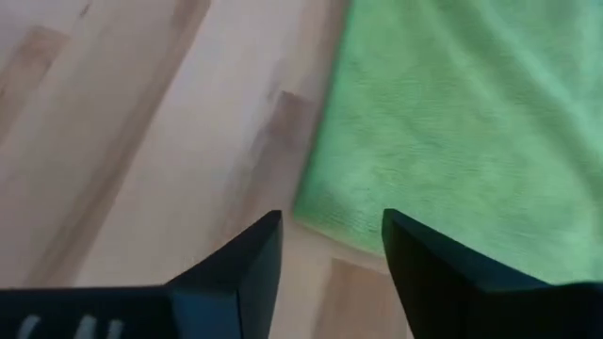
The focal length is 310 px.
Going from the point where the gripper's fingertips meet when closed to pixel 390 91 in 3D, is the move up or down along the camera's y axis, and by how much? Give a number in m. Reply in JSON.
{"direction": "up", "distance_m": 0.057}

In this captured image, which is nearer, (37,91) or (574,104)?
(37,91)

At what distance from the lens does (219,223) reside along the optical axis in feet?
0.395

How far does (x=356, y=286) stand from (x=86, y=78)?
138mm

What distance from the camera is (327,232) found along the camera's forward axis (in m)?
0.128

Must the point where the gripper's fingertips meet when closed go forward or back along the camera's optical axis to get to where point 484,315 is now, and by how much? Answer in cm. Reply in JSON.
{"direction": "back", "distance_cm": 5.4}

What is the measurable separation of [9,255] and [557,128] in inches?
9.89

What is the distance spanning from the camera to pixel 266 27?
14.2cm

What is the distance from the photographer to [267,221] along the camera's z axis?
0.094 metres

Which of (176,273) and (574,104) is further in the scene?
(574,104)

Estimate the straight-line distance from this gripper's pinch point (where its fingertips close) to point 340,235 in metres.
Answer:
0.022

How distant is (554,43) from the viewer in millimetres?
176

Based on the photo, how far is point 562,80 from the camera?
172mm

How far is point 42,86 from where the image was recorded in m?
0.118

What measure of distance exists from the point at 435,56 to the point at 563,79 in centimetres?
8.1

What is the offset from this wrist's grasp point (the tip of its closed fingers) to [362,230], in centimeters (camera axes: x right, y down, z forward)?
(1.4, 0.7, 2.2)

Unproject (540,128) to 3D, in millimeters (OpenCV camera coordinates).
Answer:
(126, -23, 162)

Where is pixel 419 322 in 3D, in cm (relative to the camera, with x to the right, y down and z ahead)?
(3.0, 4.0, 7.9)

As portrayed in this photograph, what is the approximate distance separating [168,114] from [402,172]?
0.105m

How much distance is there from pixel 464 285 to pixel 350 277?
0.070m

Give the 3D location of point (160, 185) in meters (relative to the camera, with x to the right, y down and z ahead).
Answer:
(-0.056, 0.006, 0.119)

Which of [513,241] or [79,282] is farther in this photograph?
[513,241]

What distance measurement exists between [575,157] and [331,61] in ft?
0.464

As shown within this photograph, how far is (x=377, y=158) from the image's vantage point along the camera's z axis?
5.50 inches

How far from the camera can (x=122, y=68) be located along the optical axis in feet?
0.411
